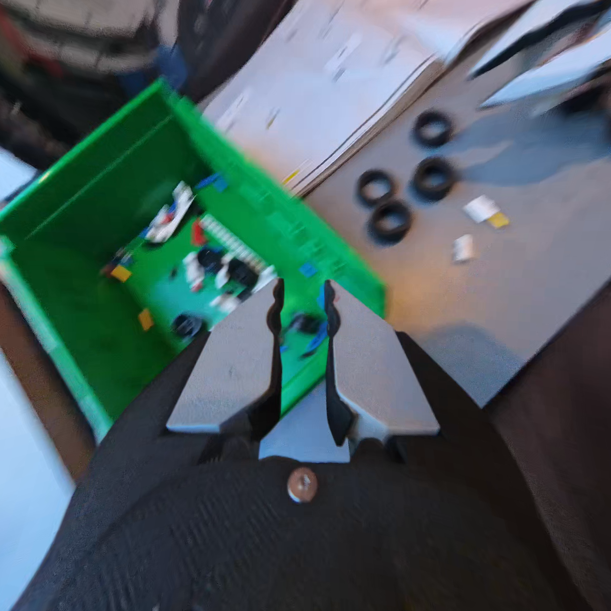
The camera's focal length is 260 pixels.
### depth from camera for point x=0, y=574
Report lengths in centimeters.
It's roughly 19.4 cm from the lens.

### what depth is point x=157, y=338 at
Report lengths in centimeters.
I'd estimate 28.8 cm.

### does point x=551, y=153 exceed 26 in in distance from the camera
no

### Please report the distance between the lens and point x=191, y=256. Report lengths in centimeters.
Its depth is about 29.9 cm.

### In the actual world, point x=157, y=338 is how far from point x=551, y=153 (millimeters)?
Roughly 479 mm.

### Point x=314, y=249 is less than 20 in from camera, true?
yes

